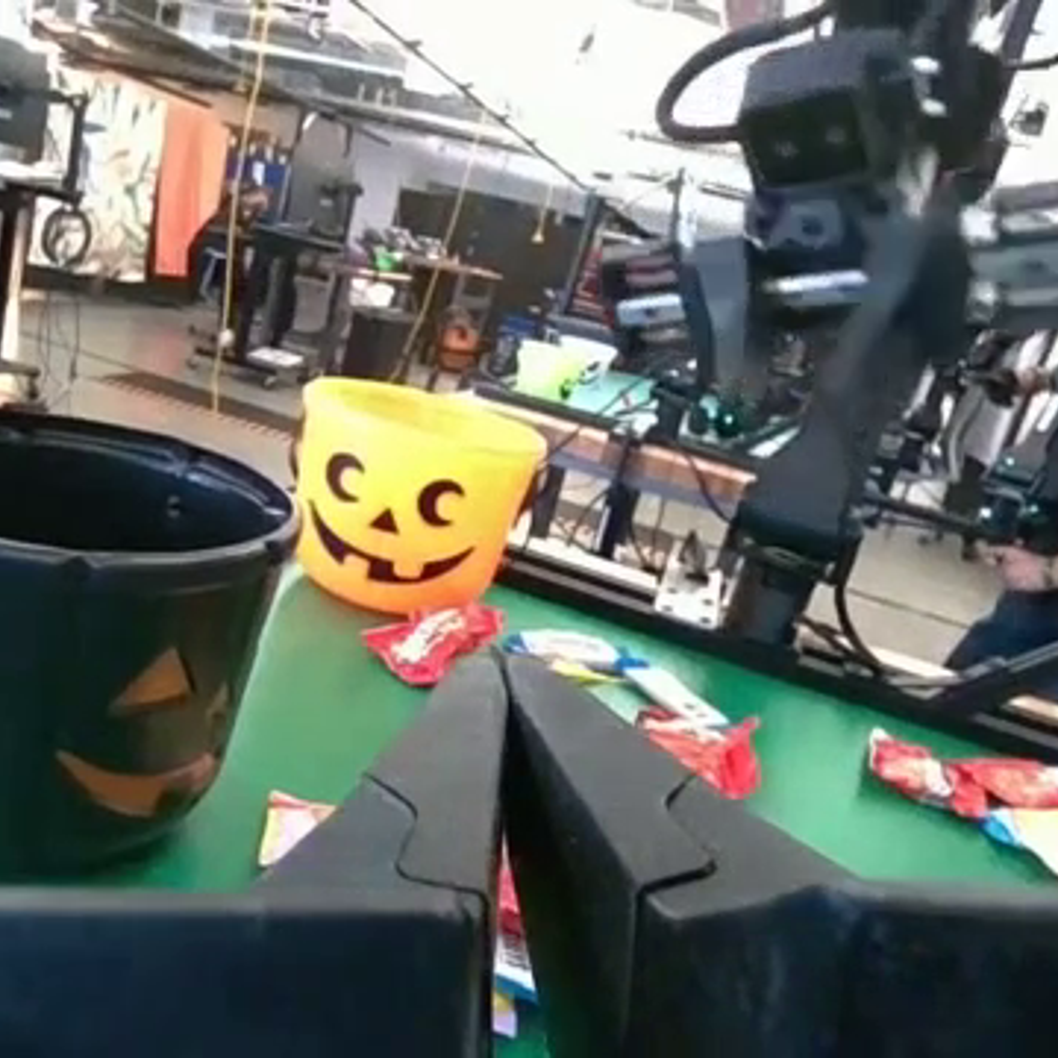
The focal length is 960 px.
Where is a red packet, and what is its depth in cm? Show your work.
Pixel: (436, 636)
Edge pixels: (387, 662), (501, 624)
Apparent span = √((501 - 387)² + (662 - 624)²) = 120 px
Physical span ≈ 7.6 cm
Depth = focal length · physical span / apparent span = 960 · 7.6 / 120 = 60.8 cm
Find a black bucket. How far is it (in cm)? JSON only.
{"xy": [51, 553], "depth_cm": 27.5}
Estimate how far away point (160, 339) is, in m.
4.758
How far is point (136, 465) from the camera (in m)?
0.434
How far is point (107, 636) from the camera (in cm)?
28.9
